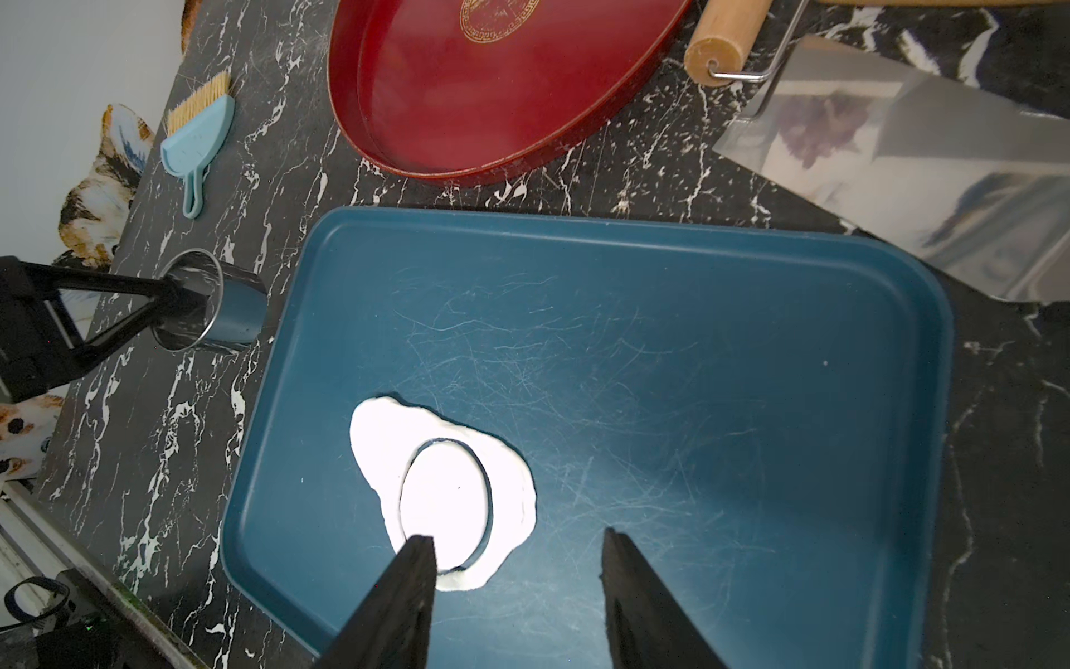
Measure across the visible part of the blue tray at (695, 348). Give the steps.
True size ≈ 39.9 cm
Opposite edges: (250, 428), (942, 469)
Size in the image = √((942 - 250)² + (469 - 428)²) = 693 px
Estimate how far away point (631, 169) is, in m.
0.22
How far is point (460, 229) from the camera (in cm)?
25.6
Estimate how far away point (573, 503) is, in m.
0.19
